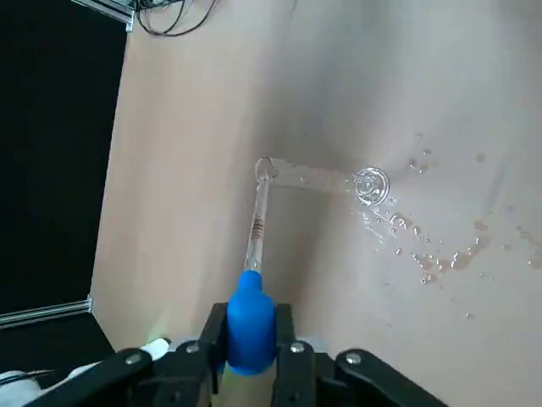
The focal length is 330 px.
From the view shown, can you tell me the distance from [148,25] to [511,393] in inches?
50.53

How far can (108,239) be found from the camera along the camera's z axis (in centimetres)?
127.0

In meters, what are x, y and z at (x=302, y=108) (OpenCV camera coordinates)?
(0.058, -0.183, 0.620)

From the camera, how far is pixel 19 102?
106.8cm

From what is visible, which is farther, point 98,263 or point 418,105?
point 98,263

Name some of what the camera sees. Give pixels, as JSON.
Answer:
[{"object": "clear stem", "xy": [256, 220]}]

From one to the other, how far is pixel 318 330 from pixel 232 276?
0.812ft

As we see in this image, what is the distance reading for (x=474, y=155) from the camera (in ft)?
1.38

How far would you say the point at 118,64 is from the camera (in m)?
1.22

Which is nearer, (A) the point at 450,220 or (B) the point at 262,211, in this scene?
(B) the point at 262,211

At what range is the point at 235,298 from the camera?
0.14 m

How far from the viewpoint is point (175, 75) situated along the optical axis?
0.95 meters

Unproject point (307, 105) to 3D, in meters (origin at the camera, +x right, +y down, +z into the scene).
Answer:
(0.067, -0.186, 0.612)

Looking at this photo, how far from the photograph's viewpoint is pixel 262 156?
0.69 m

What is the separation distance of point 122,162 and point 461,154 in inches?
43.78

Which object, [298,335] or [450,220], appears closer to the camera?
[450,220]

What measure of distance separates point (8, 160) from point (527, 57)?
1.39 meters

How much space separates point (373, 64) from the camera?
524 millimetres
